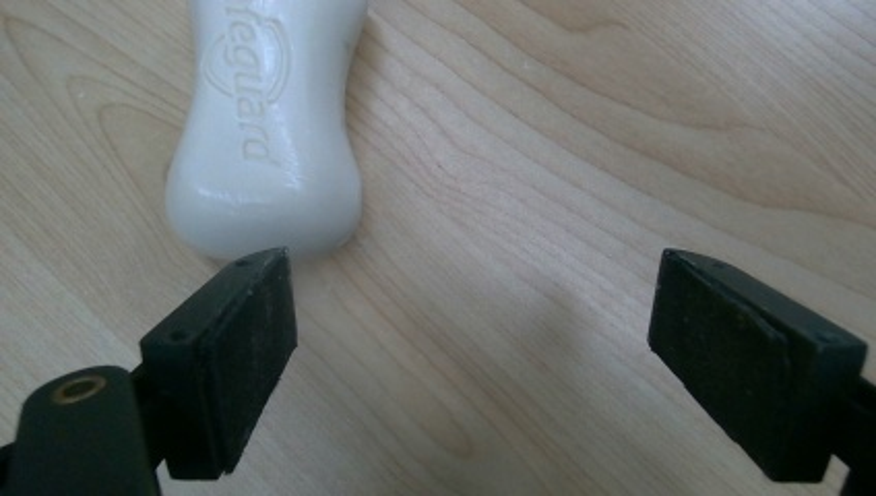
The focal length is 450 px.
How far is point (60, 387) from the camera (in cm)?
6.1
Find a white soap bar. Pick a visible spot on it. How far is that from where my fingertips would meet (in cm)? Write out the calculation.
Where the fingertips would meet: pixel (472, 273), depth ≈ 11.2 cm
White soap bar: pixel (263, 178), depth ≈ 10.8 cm
Ahead = object depth − fingertip depth = 10.8 − 11.2 = -0.4 cm
Right of the fingertips ≈ -5.1 cm
Down from the fingertips ≈ -2.3 cm
Straight-line distance = √(ahead² + right² + down²) = √((-0.4)² + (-5.1)² + (-2.3)²) = 5.6 cm
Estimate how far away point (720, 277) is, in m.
0.08
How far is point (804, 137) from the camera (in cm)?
13.8
